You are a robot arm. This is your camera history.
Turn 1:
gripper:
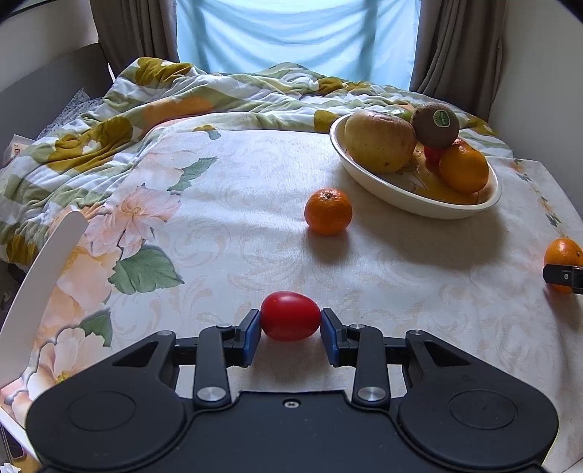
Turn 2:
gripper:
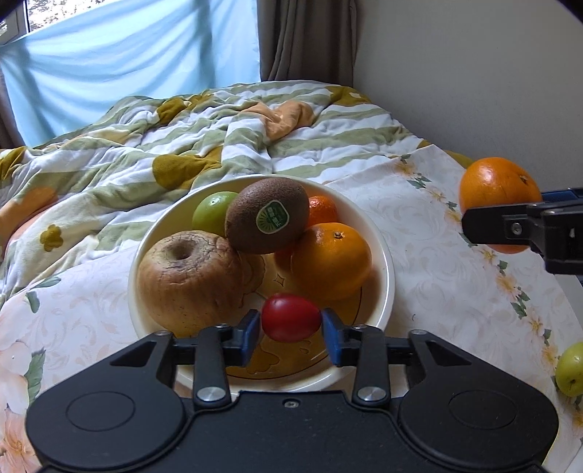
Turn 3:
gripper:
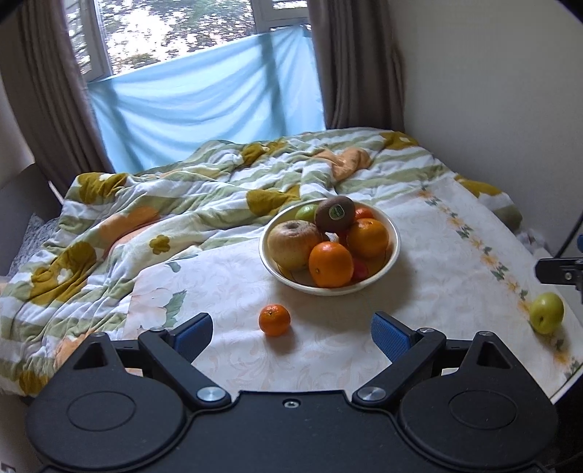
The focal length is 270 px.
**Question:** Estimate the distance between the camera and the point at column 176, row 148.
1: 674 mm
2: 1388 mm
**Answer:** 2

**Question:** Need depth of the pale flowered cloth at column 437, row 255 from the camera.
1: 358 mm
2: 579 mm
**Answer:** 1

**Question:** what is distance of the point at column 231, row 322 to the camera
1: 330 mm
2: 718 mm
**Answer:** 1

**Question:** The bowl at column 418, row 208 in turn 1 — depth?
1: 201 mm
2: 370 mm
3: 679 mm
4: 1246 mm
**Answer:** 1

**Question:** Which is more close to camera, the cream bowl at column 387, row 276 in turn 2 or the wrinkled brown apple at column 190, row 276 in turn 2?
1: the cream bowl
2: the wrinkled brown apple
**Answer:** 2

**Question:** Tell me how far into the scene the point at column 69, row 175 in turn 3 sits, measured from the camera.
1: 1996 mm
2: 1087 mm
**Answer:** 2

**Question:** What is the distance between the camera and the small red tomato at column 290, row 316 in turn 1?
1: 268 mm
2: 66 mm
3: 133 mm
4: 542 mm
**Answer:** 3

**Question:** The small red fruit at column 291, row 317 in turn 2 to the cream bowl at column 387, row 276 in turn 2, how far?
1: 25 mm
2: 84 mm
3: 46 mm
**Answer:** 2

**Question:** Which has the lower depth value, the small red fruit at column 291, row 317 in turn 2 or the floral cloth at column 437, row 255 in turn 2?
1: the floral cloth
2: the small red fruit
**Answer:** 2

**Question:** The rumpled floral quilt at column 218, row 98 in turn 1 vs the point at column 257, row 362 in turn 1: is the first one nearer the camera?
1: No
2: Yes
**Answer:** 1

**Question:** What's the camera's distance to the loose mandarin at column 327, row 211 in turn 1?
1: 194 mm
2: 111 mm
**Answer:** 1

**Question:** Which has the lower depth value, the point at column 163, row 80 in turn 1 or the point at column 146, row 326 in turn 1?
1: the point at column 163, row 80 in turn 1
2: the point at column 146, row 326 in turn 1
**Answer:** 2

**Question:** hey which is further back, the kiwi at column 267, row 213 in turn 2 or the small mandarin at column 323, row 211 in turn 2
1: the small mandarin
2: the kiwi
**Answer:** 1

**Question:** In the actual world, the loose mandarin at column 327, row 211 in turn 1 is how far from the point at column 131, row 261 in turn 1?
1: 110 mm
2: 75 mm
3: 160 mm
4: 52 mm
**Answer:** 3

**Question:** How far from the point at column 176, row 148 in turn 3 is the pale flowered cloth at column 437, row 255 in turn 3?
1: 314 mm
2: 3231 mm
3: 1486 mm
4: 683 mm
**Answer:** 3

